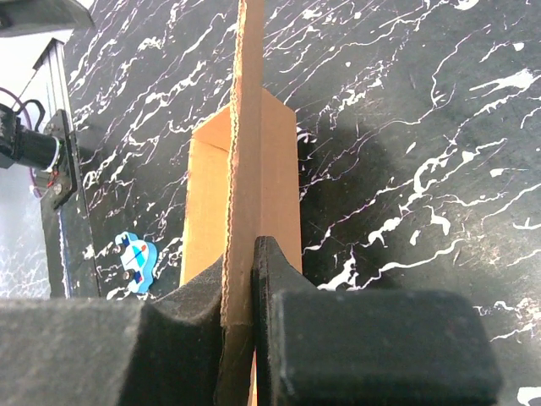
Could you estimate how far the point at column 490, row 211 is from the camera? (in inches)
8.6

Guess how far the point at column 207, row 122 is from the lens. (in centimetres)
30.1

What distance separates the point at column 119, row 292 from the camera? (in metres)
0.419

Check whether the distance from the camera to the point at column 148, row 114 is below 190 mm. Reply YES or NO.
NO

